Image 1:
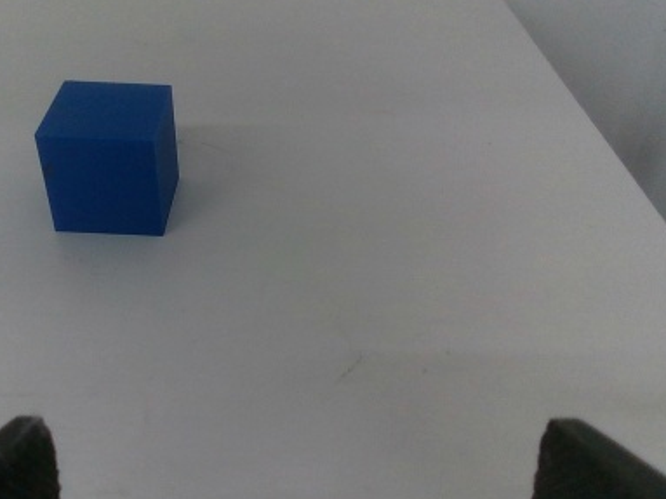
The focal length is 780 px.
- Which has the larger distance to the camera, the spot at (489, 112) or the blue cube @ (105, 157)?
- The spot at (489, 112).
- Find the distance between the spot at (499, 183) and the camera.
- 41.3 cm.
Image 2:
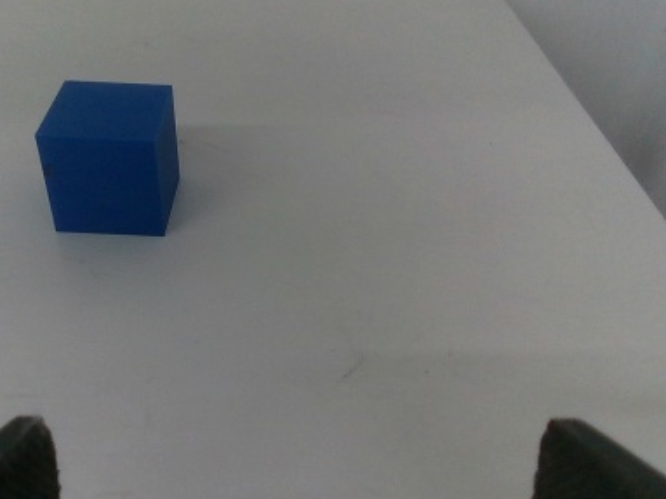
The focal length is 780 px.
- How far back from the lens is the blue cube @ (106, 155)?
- 33.1 cm.
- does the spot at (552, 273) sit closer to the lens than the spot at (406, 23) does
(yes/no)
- Yes.
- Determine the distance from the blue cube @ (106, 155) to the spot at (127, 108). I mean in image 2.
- 2.9 cm.
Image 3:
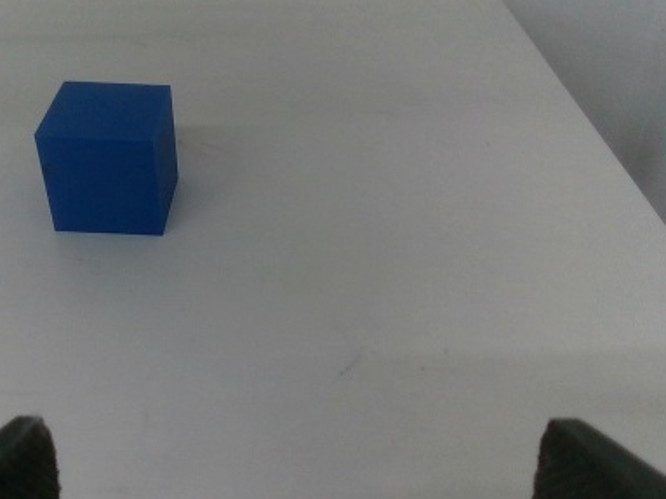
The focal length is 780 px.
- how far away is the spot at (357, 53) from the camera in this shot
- 53.1 cm.
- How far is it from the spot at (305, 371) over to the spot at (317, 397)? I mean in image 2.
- 1.4 cm.
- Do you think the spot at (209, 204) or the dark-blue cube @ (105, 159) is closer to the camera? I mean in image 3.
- The dark-blue cube @ (105, 159).
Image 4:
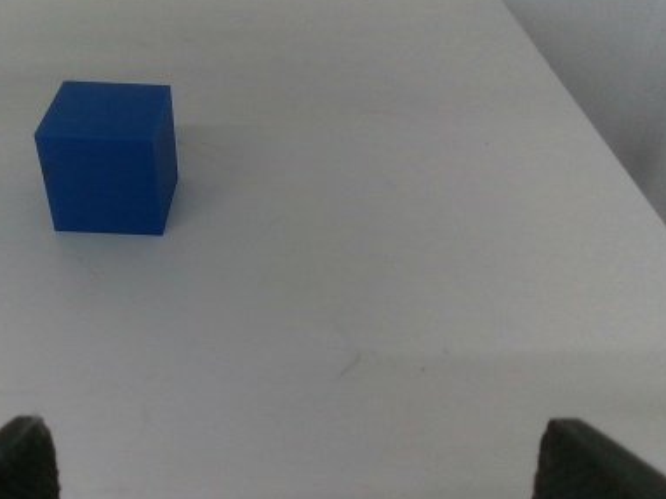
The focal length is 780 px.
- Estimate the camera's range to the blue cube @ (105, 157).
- 33.2 cm.
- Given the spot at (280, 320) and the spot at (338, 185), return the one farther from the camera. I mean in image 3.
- The spot at (338, 185).
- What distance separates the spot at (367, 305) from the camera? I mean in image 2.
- 33.3 cm.
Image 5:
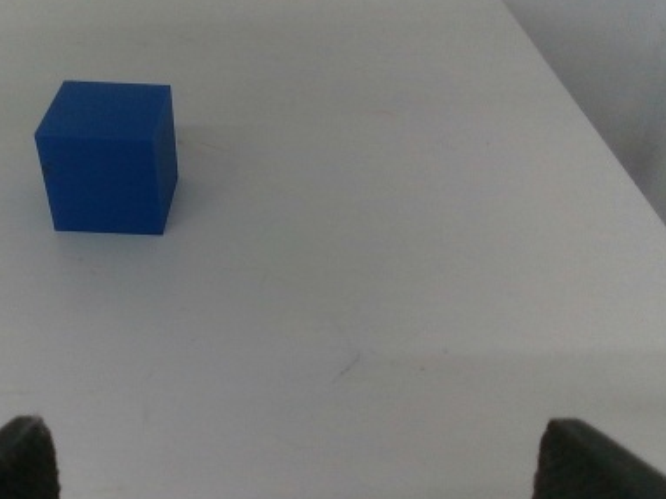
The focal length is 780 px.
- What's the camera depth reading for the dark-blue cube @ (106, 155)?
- 33.2 cm.
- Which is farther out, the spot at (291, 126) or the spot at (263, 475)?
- The spot at (291, 126).
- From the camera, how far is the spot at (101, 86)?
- 36.4 cm.
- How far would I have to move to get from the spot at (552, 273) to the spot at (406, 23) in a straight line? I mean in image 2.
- 27.6 cm.
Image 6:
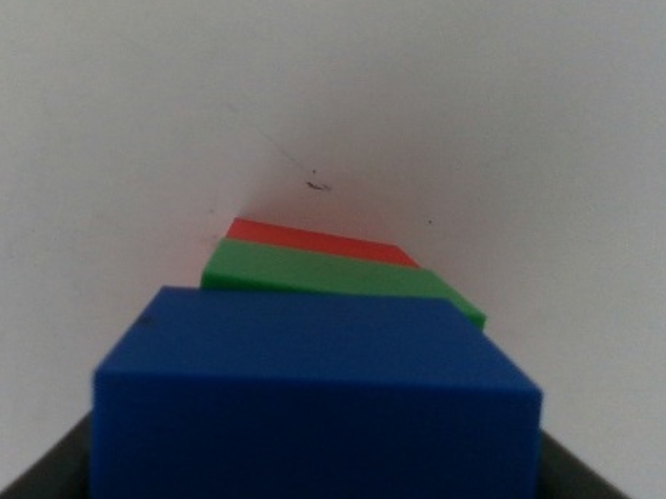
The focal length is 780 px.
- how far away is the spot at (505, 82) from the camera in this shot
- 23.2 cm.
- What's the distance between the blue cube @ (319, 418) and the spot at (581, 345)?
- 17.3 cm.
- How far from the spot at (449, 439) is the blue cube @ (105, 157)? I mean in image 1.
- 18.1 cm.
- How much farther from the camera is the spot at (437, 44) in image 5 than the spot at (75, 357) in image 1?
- 24.8 cm.
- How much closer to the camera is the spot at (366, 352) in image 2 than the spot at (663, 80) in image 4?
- 35.0 cm.
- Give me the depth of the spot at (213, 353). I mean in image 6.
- 9.5 cm.
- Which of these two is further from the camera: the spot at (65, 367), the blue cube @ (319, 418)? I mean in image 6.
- The spot at (65, 367).
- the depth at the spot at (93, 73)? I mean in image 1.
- 48.8 cm.
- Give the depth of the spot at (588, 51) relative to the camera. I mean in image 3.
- 67.6 cm.
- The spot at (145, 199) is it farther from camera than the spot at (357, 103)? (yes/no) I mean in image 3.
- No.
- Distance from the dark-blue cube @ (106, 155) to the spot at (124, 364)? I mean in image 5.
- 9.3 cm.
